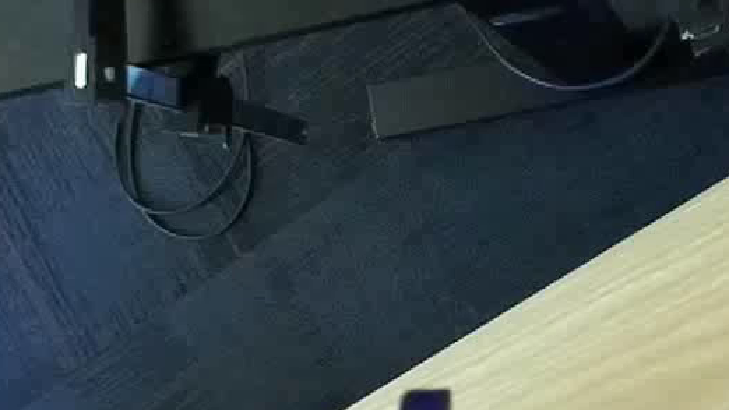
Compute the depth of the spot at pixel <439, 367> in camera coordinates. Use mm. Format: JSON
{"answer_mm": 598}

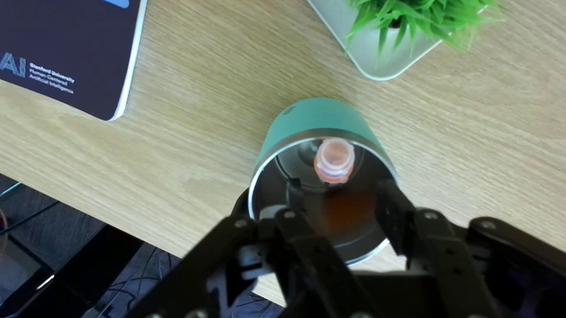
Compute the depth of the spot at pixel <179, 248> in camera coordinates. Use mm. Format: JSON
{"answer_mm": 339}

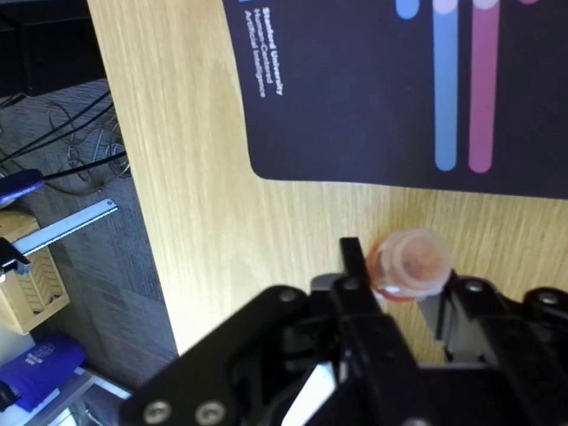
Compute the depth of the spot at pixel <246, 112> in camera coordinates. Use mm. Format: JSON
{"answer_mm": 217}

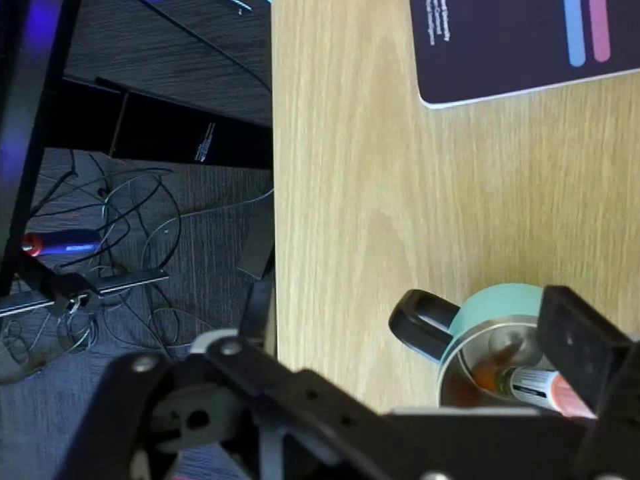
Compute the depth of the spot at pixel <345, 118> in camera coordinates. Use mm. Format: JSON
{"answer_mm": 369}

